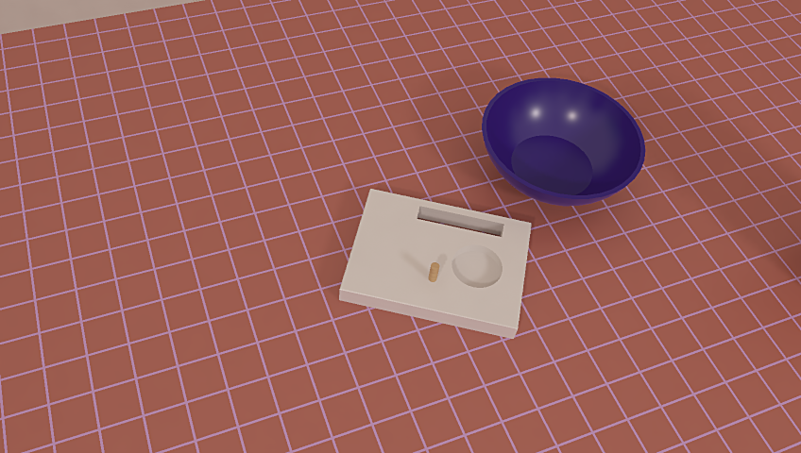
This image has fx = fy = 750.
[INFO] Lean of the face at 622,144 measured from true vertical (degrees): 31
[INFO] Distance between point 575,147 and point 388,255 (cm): 17
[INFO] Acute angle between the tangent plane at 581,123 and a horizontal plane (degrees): 49
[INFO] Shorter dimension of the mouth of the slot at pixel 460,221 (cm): 1
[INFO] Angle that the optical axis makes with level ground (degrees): 53
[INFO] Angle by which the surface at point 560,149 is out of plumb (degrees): 90
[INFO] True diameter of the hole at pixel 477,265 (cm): 3
